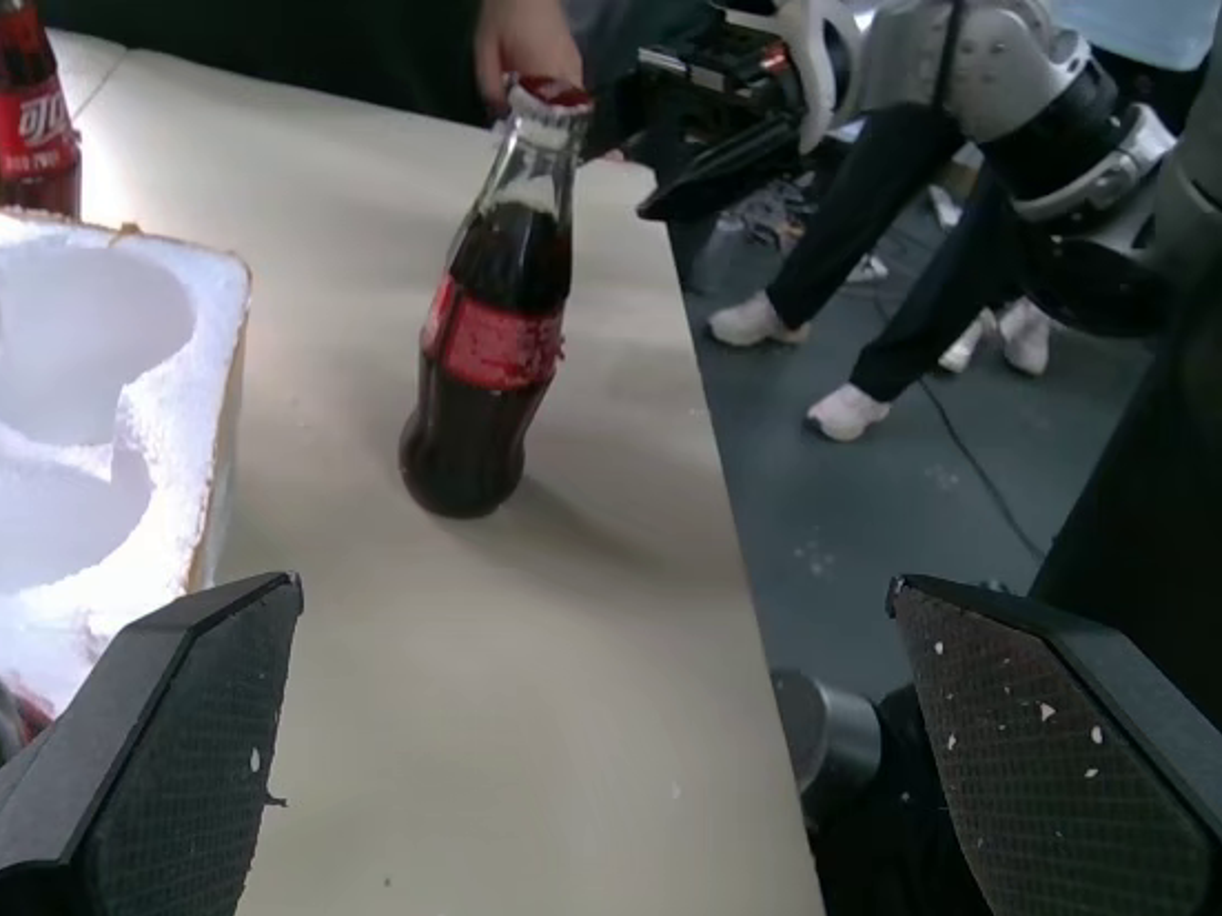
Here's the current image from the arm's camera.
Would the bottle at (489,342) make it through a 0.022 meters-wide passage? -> no
